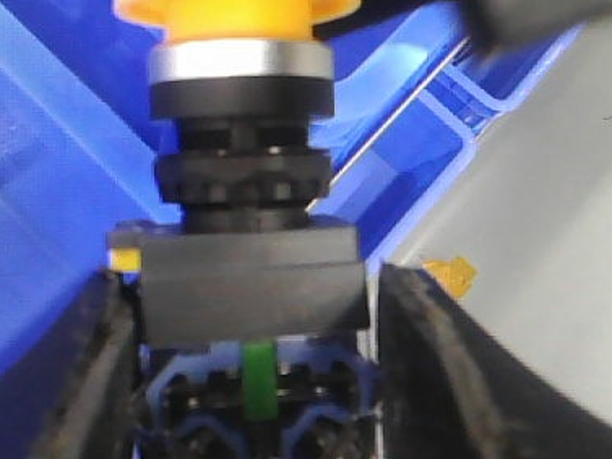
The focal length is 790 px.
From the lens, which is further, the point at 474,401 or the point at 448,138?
the point at 448,138

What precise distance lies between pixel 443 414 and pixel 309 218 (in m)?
0.04

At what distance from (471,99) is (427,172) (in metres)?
0.11

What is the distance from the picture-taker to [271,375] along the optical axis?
115mm

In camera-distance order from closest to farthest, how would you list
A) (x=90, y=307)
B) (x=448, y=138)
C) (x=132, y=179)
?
1. (x=90, y=307)
2. (x=132, y=179)
3. (x=448, y=138)

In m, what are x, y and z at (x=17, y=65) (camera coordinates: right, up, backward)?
(-0.089, 0.050, -0.238)

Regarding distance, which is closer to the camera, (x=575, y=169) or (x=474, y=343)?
(x=474, y=343)

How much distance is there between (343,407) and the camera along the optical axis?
11.7cm

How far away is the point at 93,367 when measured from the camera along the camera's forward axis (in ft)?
0.31

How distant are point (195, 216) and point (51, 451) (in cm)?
4.7

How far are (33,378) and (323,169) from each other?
0.05 metres

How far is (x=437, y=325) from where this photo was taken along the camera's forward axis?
0.339 ft

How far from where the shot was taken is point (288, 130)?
117 millimetres

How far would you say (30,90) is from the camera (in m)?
0.24

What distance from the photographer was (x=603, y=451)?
7.9cm

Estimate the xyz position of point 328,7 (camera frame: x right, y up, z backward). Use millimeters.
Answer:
(4, 34, -121)

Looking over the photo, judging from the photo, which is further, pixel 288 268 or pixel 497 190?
pixel 497 190

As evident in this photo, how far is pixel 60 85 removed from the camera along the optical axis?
23.9cm

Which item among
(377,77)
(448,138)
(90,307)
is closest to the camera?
(90,307)

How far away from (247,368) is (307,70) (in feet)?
0.14

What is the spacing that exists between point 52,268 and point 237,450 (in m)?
0.29

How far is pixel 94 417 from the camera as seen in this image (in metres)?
0.09

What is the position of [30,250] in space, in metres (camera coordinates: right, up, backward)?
(-0.133, -0.010, -0.380)
